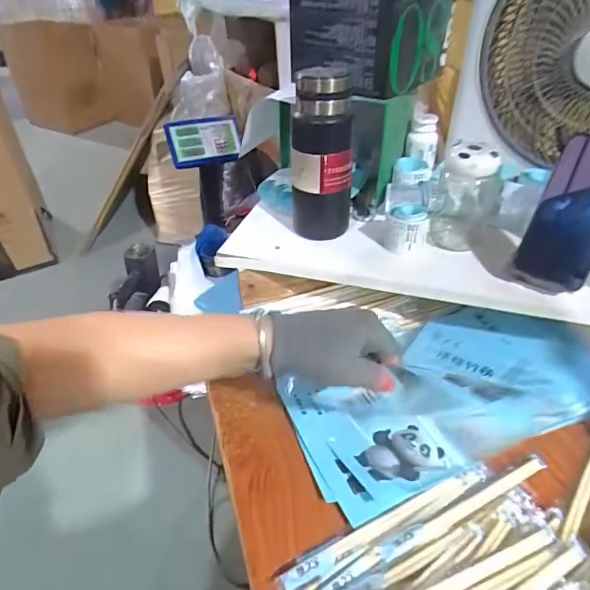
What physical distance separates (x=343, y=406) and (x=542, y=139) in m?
0.509

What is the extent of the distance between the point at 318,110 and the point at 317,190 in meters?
0.101

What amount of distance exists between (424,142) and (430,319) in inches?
11.10

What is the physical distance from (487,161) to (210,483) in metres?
0.870

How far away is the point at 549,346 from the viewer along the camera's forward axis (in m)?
0.582

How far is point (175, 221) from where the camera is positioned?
5.697ft

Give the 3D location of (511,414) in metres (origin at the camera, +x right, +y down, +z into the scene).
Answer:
(0.263, 0.145, 0.543)

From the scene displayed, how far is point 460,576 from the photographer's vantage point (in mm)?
372

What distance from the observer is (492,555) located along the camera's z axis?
385 millimetres

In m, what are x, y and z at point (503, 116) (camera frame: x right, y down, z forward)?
(0.322, -0.276, 0.692)

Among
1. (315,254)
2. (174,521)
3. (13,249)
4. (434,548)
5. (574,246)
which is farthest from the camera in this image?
(13,249)

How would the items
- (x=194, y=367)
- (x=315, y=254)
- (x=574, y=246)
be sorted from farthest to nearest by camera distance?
(x=315, y=254)
(x=574, y=246)
(x=194, y=367)

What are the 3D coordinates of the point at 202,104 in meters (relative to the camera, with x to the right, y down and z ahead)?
(-0.338, -0.694, 1.626)

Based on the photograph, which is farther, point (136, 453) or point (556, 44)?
point (136, 453)

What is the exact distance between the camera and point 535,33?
2.006ft

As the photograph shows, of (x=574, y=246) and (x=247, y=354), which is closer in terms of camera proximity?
(x=247, y=354)

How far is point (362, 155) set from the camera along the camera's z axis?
73.6cm

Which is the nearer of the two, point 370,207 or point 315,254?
point 315,254

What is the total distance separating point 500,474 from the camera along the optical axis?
18.47 inches

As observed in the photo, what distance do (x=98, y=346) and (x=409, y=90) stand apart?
0.552 meters

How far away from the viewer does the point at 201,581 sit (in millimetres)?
885

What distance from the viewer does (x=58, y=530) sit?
940mm

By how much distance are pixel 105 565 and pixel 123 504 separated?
0.380 feet
